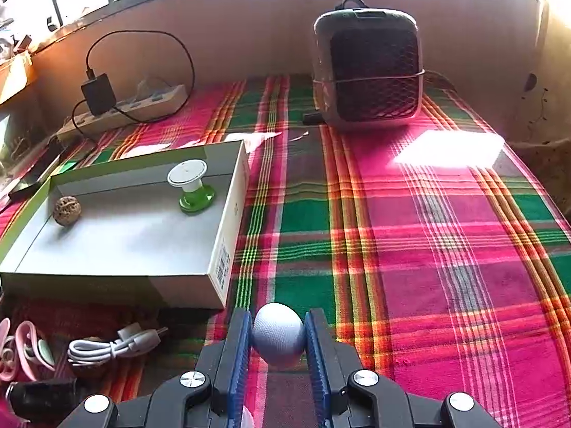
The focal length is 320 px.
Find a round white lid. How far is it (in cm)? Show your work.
Location: (189, 171)
Edges: (168, 181), (205, 163)
Span in the image = √((205 - 168)² + (181 - 163)²) = 41 px
Physical span ≈ 3.4 cm
Distance from the camera = focal length × physical span / span in the image = 320 × 3.4 / 41 = 26.5 cm
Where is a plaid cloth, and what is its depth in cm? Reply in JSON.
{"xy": [457, 280], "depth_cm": 18.0}
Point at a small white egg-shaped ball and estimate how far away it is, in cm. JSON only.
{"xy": [277, 326], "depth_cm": 11.1}
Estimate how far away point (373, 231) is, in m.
0.220
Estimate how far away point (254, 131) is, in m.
0.358
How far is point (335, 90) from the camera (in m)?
0.286
